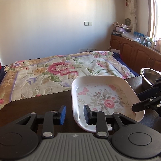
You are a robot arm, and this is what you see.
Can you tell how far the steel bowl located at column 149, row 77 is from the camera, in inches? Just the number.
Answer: 10
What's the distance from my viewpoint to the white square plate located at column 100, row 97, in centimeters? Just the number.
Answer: 19
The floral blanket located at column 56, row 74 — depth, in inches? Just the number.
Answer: 30
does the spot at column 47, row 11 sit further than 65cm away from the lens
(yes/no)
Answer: yes
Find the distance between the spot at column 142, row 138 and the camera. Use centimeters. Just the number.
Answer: 4
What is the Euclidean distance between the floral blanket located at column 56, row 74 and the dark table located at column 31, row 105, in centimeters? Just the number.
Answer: 60
